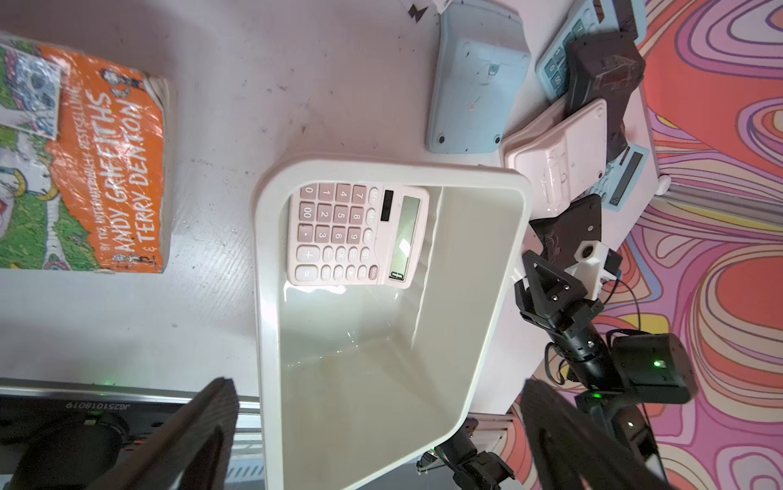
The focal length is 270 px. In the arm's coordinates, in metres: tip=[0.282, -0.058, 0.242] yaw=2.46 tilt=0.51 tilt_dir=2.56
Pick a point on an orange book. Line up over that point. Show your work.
Orange book: pixel (85, 147)
Going straight down, the gripper lands at: (283, 209)
Error right in the image ≈ -0.107 m
Error up in the image ≈ 0.068 m
Image right, in the arm's axes = (cos(yaw), sin(yaw)) = (cos(2.46), sin(2.46)) = (-0.777, 0.630)
Image up, in the arm's axes = (-sin(yaw), cos(yaw)) = (-0.630, -0.777)
Move = error right × image right + error up × image up = -0.107 × (-0.777, 0.630) + 0.068 × (-0.630, -0.777) = (0.040, -0.120) m
Goal = tip + move = (0.282, -0.058) + (0.040, -0.120) = (0.322, -0.178) m
Length of the move = √(0.040² + (-0.120)²) = 0.126 m
Lined up already (within 0.02 m)? 0.126 ≥ 0.02, so no
